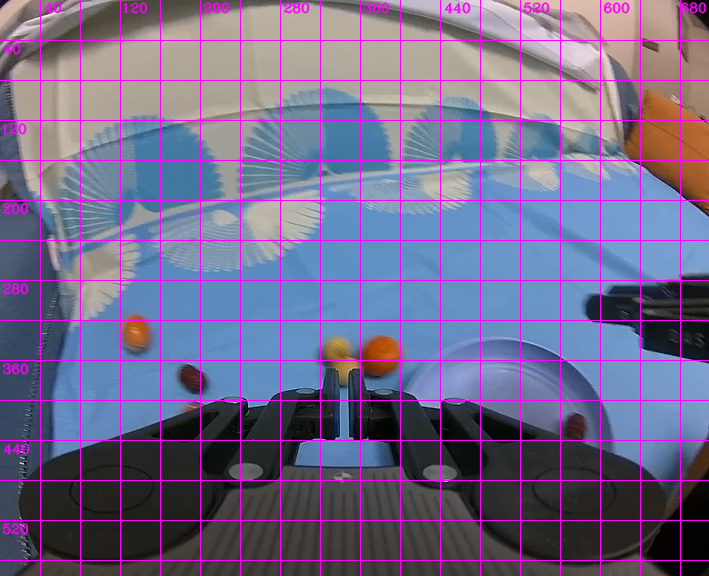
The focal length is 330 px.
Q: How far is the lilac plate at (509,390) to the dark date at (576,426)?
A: 76 millimeters
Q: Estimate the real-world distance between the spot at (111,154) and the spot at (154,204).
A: 110 millimeters
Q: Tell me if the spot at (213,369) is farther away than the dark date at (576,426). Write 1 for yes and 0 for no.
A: 1
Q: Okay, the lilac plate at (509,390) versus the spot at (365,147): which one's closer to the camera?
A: The lilac plate at (509,390)
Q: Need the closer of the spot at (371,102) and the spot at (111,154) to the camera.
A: The spot at (111,154)
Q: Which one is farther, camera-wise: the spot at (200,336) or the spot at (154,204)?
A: The spot at (154,204)
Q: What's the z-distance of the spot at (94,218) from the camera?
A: 382 millimeters
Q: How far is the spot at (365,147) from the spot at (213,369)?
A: 450 millimeters
